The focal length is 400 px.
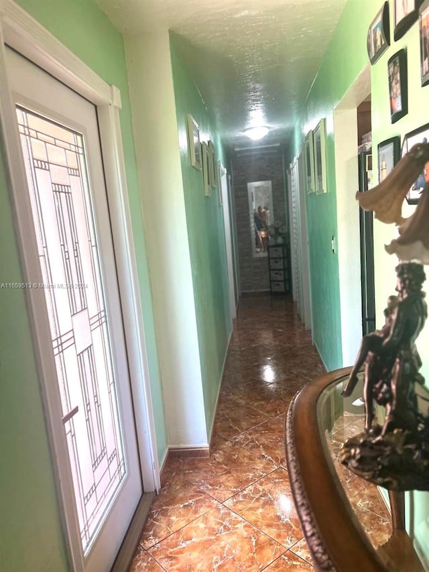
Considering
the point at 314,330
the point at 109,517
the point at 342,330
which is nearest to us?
the point at 109,517

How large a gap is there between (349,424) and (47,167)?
4.31 feet

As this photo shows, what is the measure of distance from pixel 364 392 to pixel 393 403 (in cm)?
6

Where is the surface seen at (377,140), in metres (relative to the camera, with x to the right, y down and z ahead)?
(0.67, -0.60, 1.66)

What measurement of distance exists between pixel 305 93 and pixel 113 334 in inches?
107

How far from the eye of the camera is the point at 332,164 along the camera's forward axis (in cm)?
259

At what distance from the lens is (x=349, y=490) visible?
0.93 m

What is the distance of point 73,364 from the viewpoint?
5.08 ft

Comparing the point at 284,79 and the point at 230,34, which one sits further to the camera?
the point at 284,79

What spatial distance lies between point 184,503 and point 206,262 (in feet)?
5.17

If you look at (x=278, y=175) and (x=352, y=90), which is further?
(x=278, y=175)

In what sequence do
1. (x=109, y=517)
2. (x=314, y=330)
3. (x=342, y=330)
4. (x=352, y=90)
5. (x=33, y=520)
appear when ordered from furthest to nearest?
(x=314, y=330) → (x=342, y=330) → (x=352, y=90) → (x=109, y=517) → (x=33, y=520)

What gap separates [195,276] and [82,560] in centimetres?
149

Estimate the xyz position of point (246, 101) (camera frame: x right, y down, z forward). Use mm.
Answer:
(279, -1617, 3541)

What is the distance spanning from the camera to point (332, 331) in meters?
3.11

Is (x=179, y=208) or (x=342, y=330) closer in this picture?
(x=179, y=208)

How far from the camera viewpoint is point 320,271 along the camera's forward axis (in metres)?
3.48

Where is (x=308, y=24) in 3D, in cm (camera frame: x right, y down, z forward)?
(50, -139, 215)

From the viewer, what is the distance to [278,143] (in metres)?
6.04

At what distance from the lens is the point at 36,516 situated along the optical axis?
1.13 metres

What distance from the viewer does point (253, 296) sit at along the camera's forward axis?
7.11m

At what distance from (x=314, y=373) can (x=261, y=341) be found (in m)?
1.10

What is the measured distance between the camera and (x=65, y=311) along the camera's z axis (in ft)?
4.95
